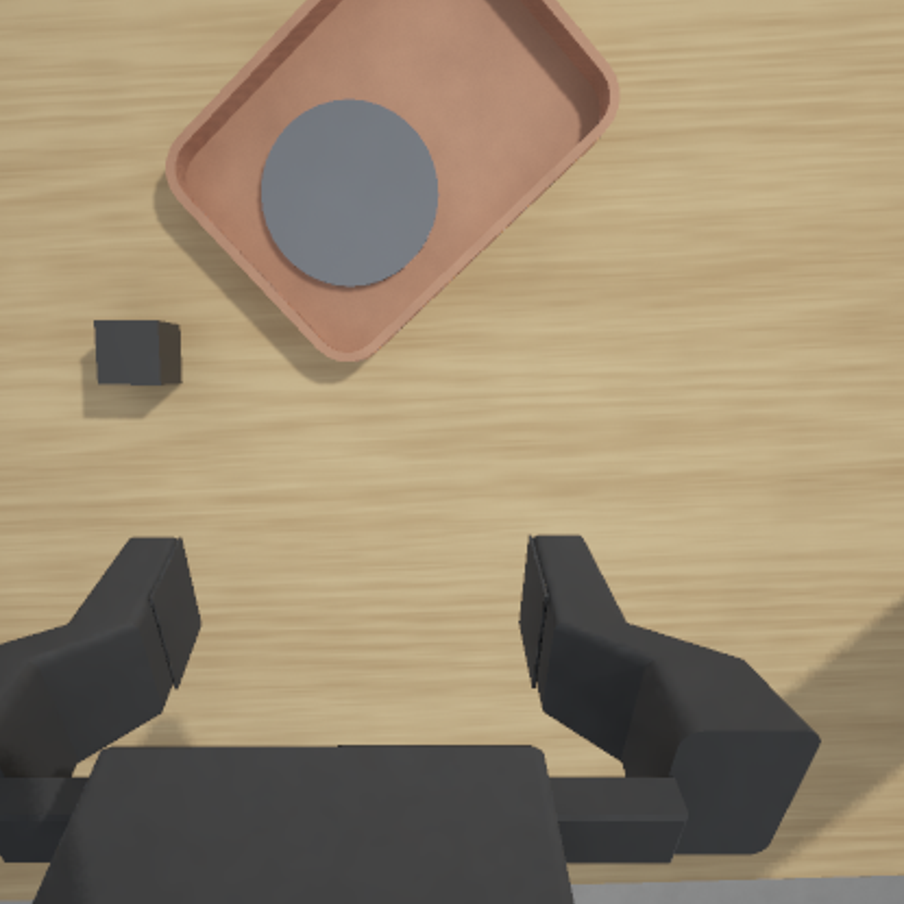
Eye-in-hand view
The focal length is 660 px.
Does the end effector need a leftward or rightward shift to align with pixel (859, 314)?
Right, as far as I can tell.
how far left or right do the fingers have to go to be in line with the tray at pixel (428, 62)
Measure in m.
0.020m to the right or so.
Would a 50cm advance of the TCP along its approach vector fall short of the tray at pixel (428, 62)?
Nope.
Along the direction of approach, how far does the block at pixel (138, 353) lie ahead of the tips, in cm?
It's 19.4cm.
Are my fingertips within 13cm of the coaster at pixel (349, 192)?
Nope.
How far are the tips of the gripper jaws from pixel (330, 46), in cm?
29.1cm.
